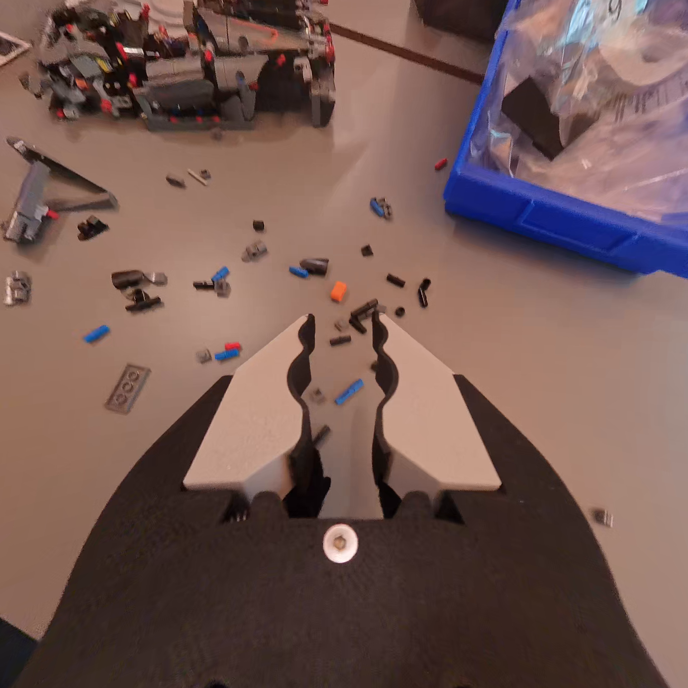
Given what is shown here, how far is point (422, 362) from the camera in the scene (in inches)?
3.91

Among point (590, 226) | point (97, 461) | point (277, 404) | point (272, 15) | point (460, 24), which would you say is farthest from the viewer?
point (460, 24)

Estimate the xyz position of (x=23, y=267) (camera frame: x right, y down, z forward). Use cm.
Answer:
(-25.1, -6.0, 22.6)

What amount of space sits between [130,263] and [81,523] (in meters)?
0.183

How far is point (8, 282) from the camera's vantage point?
0.213m

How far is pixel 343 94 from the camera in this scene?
12.45 inches

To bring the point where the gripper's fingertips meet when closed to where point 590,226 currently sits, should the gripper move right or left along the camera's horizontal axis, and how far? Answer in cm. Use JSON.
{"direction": "right", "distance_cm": 18.4}

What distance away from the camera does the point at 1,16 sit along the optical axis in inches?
12.79

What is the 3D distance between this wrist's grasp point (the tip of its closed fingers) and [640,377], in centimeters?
24.5

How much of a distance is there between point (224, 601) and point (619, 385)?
290mm

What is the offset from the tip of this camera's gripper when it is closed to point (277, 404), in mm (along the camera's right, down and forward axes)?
(-19, 32, -71)

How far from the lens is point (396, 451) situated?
0.069 m

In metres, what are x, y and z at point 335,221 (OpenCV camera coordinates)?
(-0.008, -0.110, 0.259)

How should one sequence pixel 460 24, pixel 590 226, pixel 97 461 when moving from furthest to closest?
pixel 460 24 → pixel 590 226 → pixel 97 461

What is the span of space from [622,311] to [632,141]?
0.134 m

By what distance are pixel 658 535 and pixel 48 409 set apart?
16.16 inches

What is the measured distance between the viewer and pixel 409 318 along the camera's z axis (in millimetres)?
232

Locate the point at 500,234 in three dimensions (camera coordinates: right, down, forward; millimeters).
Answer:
(143, -100, 264)

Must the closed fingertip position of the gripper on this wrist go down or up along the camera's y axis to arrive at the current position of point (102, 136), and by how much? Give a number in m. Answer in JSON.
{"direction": "up", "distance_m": 0.184}

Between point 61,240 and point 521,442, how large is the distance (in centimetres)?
33.9

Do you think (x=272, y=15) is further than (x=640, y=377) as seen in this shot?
Yes

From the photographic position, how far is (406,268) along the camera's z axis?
9.72 inches

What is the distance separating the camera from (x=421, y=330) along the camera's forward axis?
228 millimetres

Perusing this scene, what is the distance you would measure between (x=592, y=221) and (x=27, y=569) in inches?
16.73

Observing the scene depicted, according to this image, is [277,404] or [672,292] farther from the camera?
[672,292]

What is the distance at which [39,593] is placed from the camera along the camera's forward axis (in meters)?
0.161

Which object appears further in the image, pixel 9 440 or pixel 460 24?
pixel 460 24
